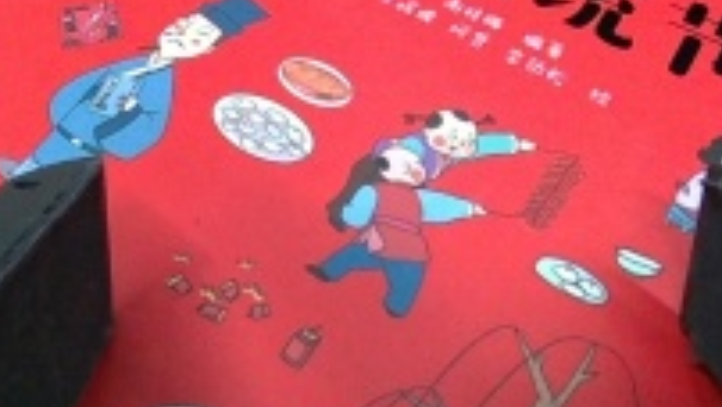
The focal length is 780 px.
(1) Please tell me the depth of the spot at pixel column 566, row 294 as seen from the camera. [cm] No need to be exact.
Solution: 11
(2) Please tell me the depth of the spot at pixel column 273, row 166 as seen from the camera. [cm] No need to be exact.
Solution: 11
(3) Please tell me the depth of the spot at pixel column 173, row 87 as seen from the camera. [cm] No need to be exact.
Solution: 12
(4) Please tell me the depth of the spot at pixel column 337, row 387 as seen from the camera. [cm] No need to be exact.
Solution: 10
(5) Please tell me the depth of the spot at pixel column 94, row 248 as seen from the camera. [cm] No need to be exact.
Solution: 8
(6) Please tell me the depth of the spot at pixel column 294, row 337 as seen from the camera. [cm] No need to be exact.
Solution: 10
